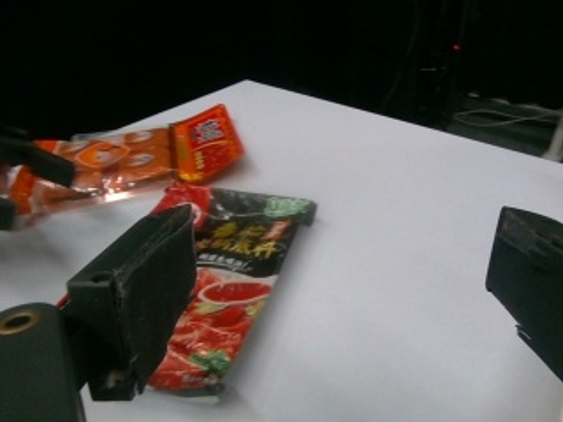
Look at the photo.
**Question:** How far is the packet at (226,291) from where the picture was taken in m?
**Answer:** 0.278m

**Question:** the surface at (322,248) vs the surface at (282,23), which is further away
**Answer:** The surface at (282,23)

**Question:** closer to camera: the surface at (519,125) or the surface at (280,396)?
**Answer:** The surface at (280,396)

